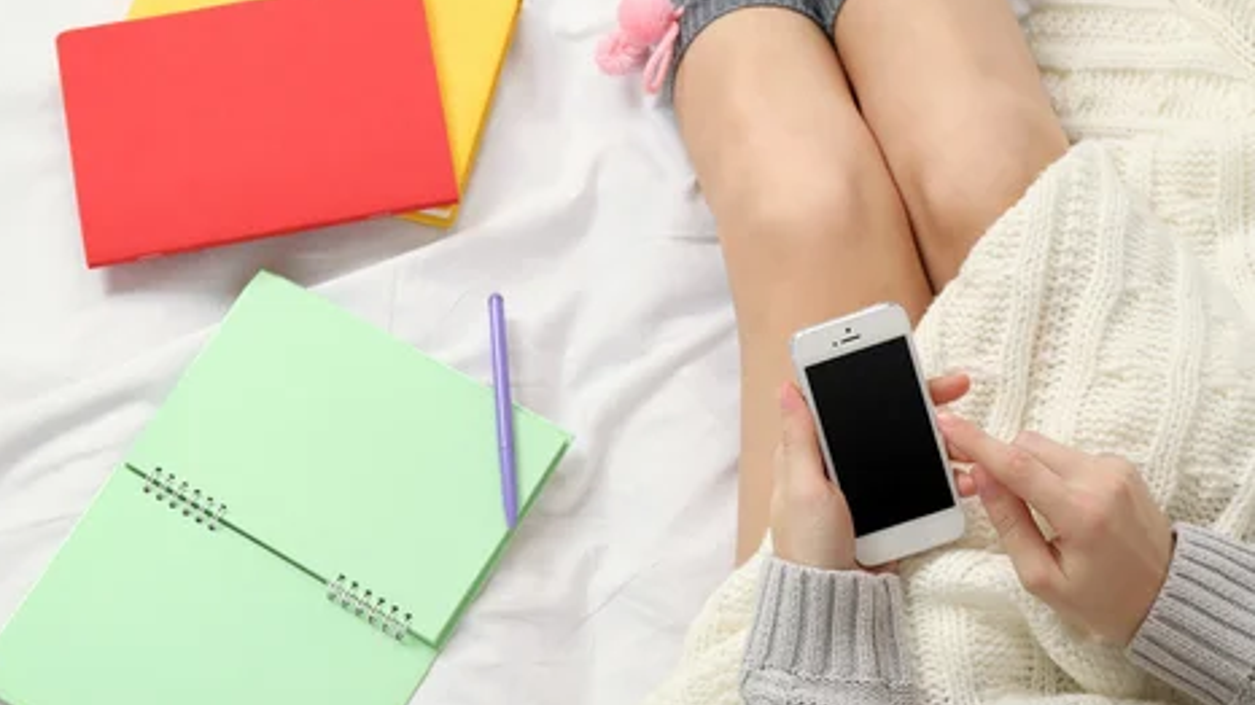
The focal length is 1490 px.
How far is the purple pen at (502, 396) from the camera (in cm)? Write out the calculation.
Edges: (495, 293), (511, 528)
Physical span parallel to the image plane ~ 13.4 cm
Span in pixels = sqrt((511 - 495)**2 + (528 - 293)**2) = 236 px
Distance from the camera = focal length * physical span / span in pixels = 1490 * 13.4 / 236 = 84.6 cm
